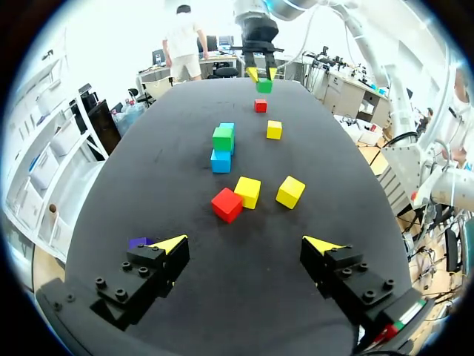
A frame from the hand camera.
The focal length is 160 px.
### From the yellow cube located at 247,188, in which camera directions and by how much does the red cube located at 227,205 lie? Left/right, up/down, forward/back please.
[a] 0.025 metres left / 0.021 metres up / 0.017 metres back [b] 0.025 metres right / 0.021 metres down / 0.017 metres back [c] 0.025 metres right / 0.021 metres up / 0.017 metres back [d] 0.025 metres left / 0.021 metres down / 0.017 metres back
d

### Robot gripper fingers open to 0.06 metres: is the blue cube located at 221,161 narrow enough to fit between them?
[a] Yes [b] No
a

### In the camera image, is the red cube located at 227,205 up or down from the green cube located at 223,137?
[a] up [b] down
b

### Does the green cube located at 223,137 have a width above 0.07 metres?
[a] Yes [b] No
b

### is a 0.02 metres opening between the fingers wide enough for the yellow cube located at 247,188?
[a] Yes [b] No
b

